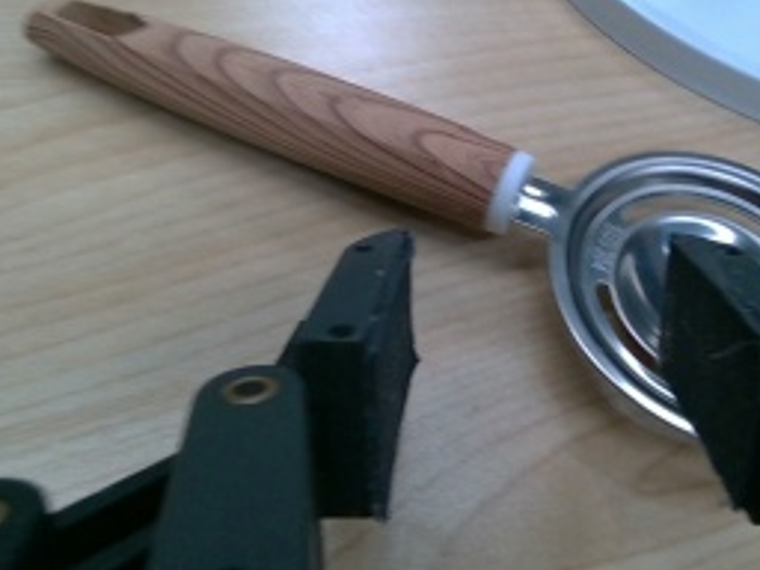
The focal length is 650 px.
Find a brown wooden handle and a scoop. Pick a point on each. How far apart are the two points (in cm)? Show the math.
Brown wooden handle: pixel (357, 135), depth ≈ 13.3 cm
Scoop: pixel (660, 194), depth ≈ 14.7 cm
Offset across the image ≈ 6.7 cm
Depth offset = 14.7 - 13.3 = 1.4 cm
Total distance = √(offset across the image² + depth offset²) = √(6.7² + 1.4²) = 6.8 cm
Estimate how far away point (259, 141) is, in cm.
14.0
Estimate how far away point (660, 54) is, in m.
0.191
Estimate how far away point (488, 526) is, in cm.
10.9
